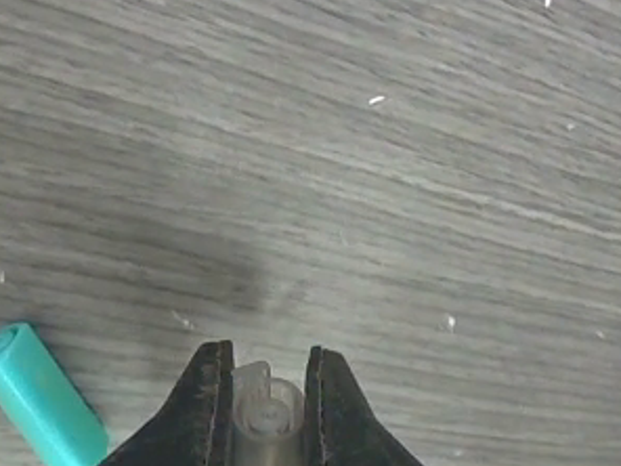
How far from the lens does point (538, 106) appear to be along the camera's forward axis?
0.582 ft

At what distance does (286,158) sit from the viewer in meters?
0.158

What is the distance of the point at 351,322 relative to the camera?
0.174 metres

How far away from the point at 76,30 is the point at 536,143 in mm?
99

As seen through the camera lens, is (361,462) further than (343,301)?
No

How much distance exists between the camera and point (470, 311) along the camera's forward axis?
0.610 feet

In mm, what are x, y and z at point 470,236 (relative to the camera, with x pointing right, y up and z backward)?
(35, -1, -180)

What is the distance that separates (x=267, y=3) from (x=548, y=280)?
9.2 centimetres

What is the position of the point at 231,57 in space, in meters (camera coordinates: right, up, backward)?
(-0.014, 0.031, -0.149)

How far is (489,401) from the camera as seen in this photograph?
196 millimetres

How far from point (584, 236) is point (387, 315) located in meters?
0.052

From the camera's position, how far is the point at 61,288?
0.148 meters

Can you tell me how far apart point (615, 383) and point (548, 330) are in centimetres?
3.0

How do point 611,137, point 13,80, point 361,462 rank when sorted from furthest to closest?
point 611,137
point 13,80
point 361,462

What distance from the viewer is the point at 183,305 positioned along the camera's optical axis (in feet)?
0.519

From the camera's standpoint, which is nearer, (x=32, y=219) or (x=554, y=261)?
(x=32, y=219)

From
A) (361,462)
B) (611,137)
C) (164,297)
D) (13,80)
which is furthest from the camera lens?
(611,137)

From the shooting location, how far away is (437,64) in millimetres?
165

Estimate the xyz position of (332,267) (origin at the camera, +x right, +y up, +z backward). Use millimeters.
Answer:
(4, -7, -169)

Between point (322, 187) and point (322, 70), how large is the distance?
23mm

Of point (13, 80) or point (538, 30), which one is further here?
point (538, 30)

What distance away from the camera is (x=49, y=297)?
147 millimetres

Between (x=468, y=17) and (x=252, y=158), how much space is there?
5.2 centimetres
